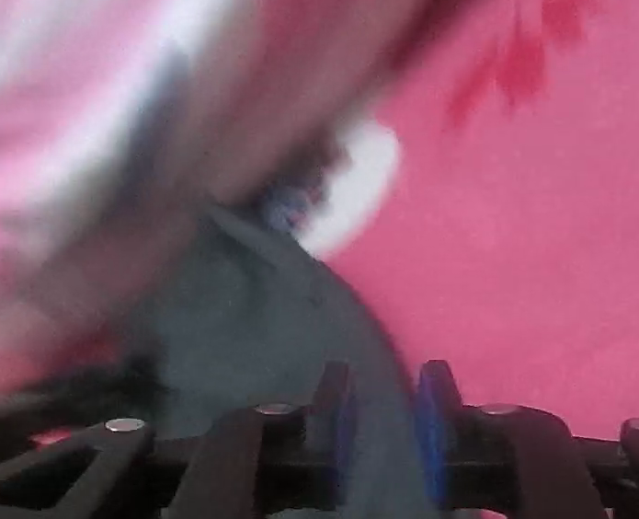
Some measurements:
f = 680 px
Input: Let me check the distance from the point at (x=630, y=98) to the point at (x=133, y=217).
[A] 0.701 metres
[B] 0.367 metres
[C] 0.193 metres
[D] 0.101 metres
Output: [B]
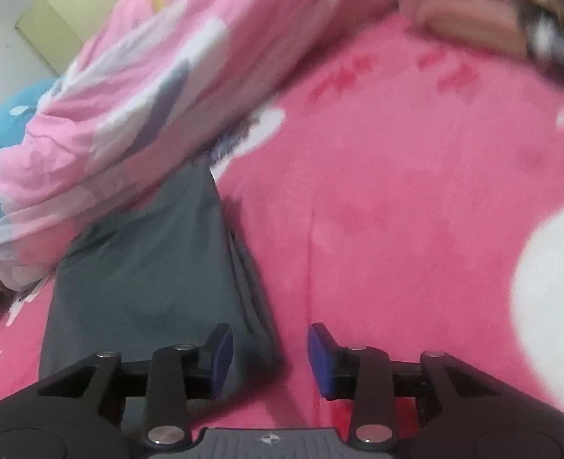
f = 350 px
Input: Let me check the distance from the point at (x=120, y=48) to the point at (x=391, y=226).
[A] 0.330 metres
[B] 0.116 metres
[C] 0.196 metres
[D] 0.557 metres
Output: [D]
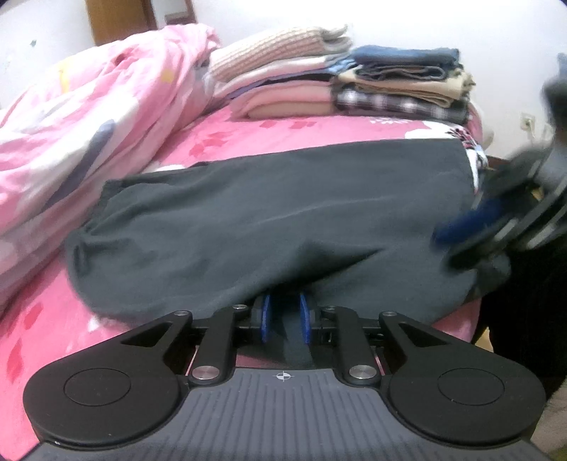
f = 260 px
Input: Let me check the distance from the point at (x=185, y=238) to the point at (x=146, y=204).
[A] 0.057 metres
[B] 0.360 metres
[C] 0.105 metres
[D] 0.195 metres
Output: [C]
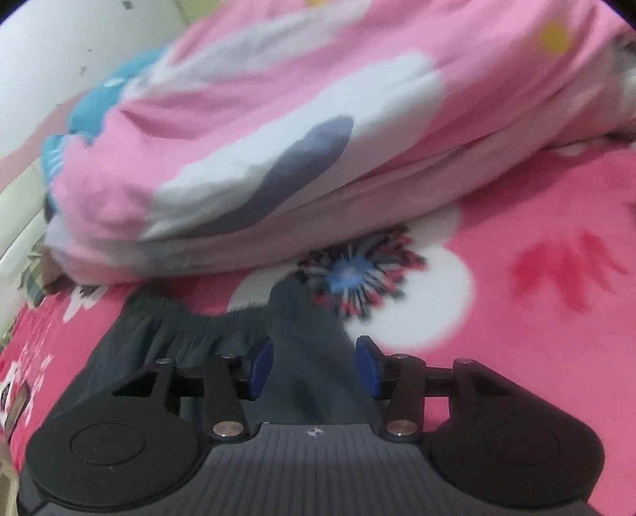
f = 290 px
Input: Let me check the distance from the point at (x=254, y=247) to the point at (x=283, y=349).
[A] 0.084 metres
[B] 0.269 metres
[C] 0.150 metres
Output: [C]
